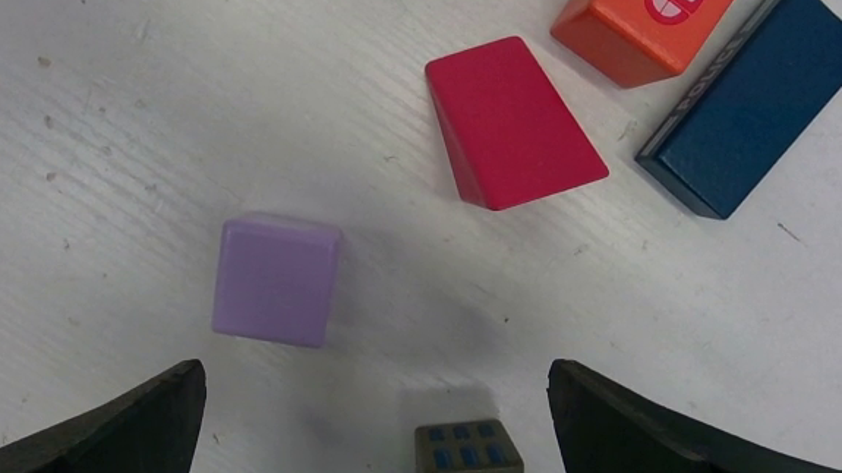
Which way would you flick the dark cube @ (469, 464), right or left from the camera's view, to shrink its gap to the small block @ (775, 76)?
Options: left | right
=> right
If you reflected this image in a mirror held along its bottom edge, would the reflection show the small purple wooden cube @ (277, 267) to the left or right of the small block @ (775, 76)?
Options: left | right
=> left
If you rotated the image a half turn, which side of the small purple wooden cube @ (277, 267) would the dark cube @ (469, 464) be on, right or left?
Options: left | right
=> left
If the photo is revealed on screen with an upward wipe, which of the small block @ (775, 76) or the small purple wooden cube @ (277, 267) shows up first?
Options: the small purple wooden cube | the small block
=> the small purple wooden cube
